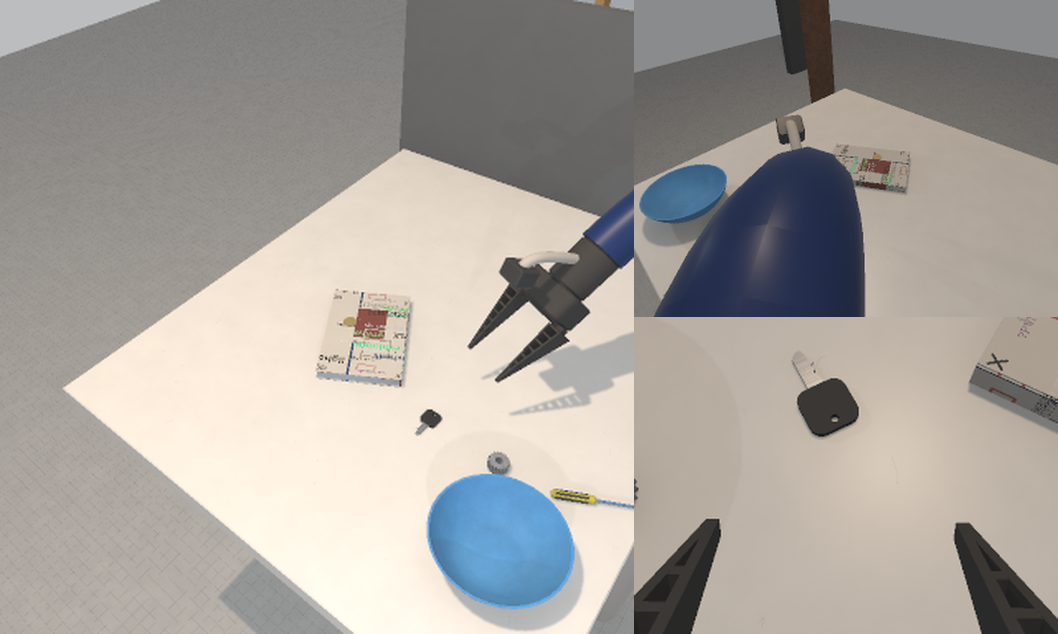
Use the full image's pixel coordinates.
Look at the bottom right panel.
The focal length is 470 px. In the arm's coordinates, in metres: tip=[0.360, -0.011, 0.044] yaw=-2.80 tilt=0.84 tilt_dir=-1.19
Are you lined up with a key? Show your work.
Key: pixel (823, 399)
Spot straight below the gripper: (844, 566)
Gap right in the image ≈ -0.010 m
Gap up in the image ≈ 0.079 m
Image right, in the arm's axes = (cos(yaw), sin(yaw)) = (cos(-2.80), sin(-2.80)) = (-0.942, -0.335)
Image up, in the arm's axes = (-sin(yaw), cos(yaw)) = (0.335, -0.942)
Move = gap right × image right + gap up × image up = -0.010 × (-0.942, -0.335) + 0.079 × (0.335, -0.942) = (0.036, -0.071) m
Target = tip + move = (0.360, -0.011) + (0.036, -0.071) = (0.396, -0.082) m
Length of the move = √(0.036² + (-0.071)²) = 0.080 m
Lined up (within 0.02 m)? 0.080 ≥ 0.02, so no
